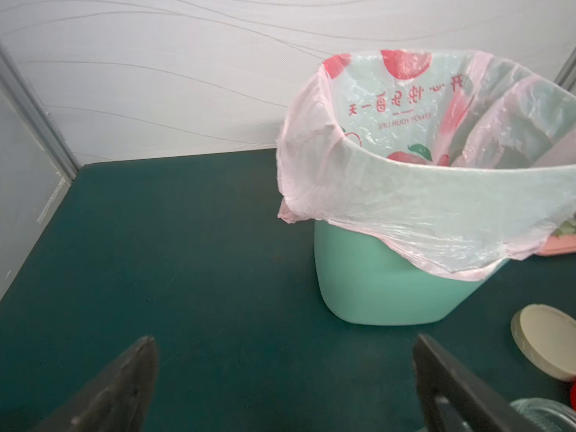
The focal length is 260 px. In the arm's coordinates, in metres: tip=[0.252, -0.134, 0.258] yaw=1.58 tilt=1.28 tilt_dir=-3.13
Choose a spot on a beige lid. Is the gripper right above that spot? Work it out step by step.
Beige lid: at (555, 342)
Spot straight below the gripper: below the picture
Offset right in the picture ≈ 0.327 m
Offset up in the picture ≈ 0.088 m
Picture right, in the arm's axes = (cos(yaw), sin(yaw)) = (cos(1.58), sin(1.58)) = (-0.009, 1.000)
Picture up, in the arm's axes = (-sin(yaw), cos(yaw)) = (-1.000, -0.009)
Move = offset right * picture right + offset up * picture up = 0.327 * (-0.009, 1.000) + 0.088 * (-1.000, -0.009) = (-0.091, 0.326) m
New position = tip + move = (0.252, -0.134) + (-0.091, 0.326) = (0.161, 0.192) m
Distance to move = sqrt((-0.091)^2 + 0.326^2) = 0.338 m
Lined up (within 0.02 m)? 0.338 >= 0.02, so no
